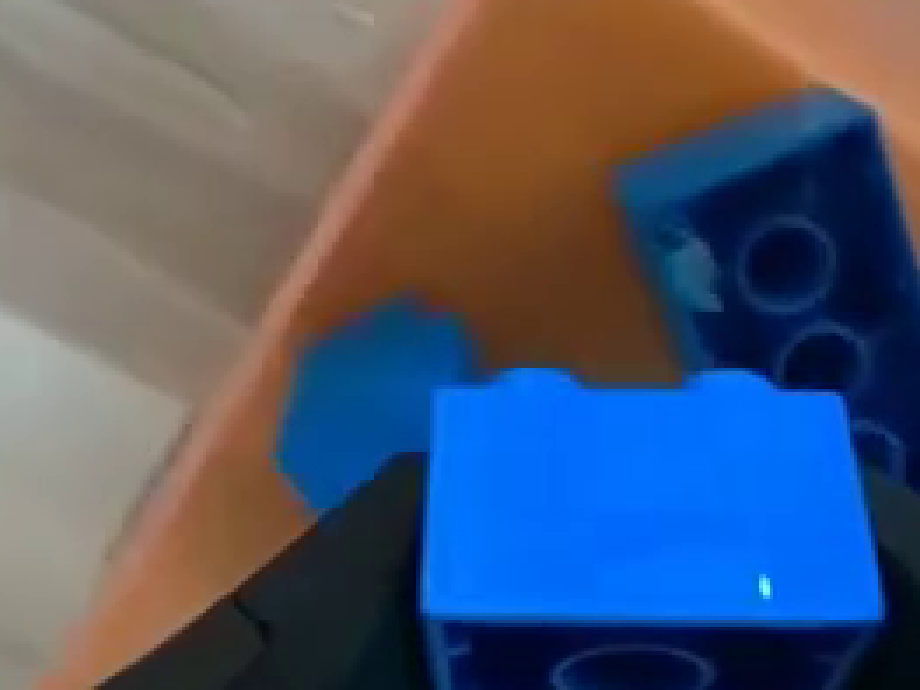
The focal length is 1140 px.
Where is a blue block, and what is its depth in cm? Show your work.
Pixel: (652, 590)
Edge pixels: (424, 614), (879, 622)
Apparent size = √((879 - 424)² + (622 - 614)²) = 455 px
True size ≈ 3.0 cm
Distance from the camera = focal length × true size / apparent size = 1140 × 3.0 / 455 = 7.5 cm
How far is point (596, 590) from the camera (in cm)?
7.5
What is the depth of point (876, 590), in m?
0.076
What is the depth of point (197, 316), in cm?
16.7
